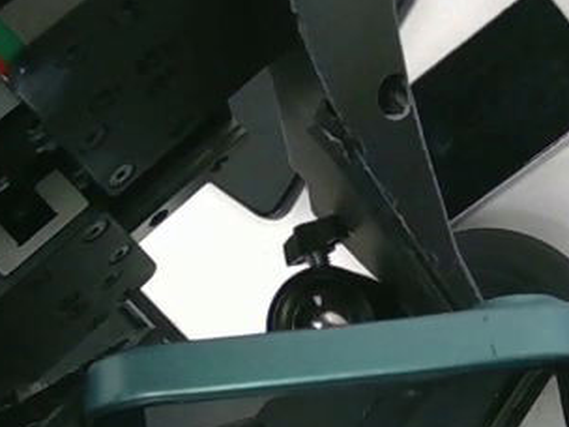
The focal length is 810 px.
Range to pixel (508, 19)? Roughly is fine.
38 centimeters
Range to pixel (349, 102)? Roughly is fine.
15 centimeters
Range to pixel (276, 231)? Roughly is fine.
43 centimeters
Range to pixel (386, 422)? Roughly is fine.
11 centimeters
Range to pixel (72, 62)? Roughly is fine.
13 centimeters
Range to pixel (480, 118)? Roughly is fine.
38 centimeters
